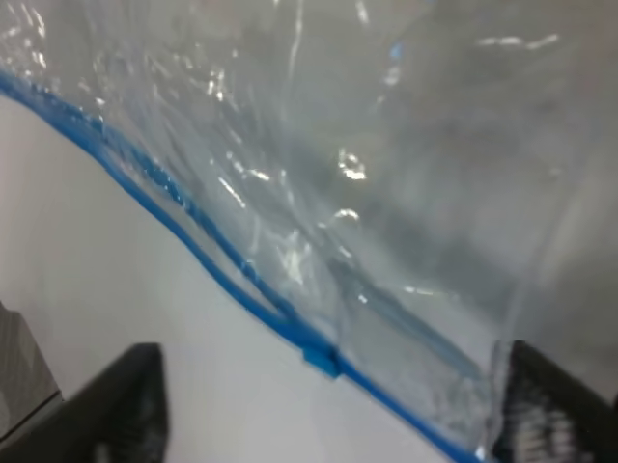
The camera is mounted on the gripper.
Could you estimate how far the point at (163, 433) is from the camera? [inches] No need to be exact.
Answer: approx. 5 inches
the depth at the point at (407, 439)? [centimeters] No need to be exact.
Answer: approx. 17 centimeters
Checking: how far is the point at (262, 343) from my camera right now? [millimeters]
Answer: approx. 217 millimeters
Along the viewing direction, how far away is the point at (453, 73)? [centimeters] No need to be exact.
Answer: approx. 15 centimeters
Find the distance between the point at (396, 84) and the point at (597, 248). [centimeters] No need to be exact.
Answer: approx. 7 centimeters
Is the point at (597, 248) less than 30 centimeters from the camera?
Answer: yes
